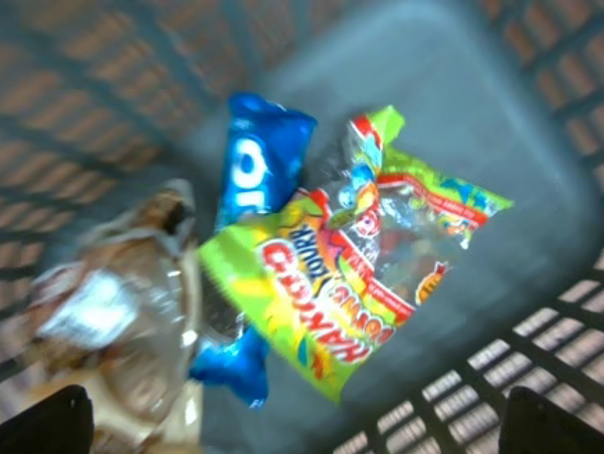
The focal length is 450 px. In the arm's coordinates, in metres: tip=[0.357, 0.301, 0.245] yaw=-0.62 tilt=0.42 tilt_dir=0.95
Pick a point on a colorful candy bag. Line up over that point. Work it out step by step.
Colorful candy bag: at (330, 284)
Where the gripper would land: (287, 298)
Offset right in the image ~ 0.026 m
Offset up in the image ~ 0.009 m
Image right, in the arm's axes = (cos(yaw), sin(yaw)) = (cos(-0.62), sin(-0.62)) = (0.814, -0.581)
Image up, in the arm's axes = (-sin(yaw), cos(yaw)) = (0.581, 0.814)
Move = offset right * image right + offset up * image up = 0.026 * (0.814, -0.581) + 0.009 * (0.581, 0.814) = (0.026, -0.008) m
Target = tip + move = (0.357, 0.301) + (0.026, -0.008) = (0.383, 0.293) m
Distance to move = sqrt(0.026**2 + (-0.008)**2) = 0.027 m
Lined up already (within 0.02 m)? 0.027 >= 0.02, so no
